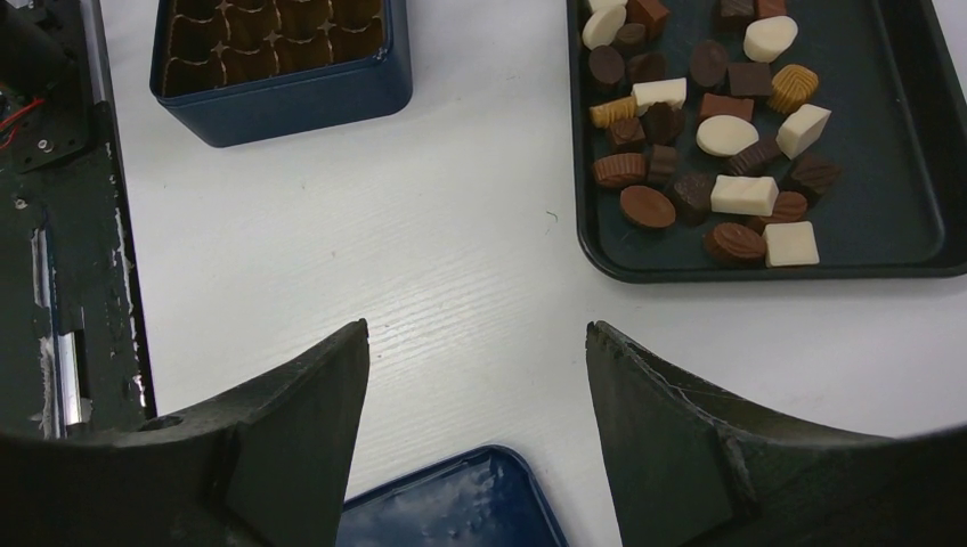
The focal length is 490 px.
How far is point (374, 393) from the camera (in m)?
0.323
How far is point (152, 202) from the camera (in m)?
0.397
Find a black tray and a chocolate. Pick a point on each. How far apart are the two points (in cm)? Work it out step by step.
Black tray: pixel (887, 217), depth ≈ 31.1 cm
Chocolate: pixel (645, 205), depth ≈ 31.8 cm
Gap across the image ≈ 15.3 cm
Depth gap = 31.8 - 31.1 = 0.7 cm
Distance = √(gap across the image² + depth gap²) = √(15.3² + 0.7²) = 15.3 cm
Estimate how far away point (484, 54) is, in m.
0.396
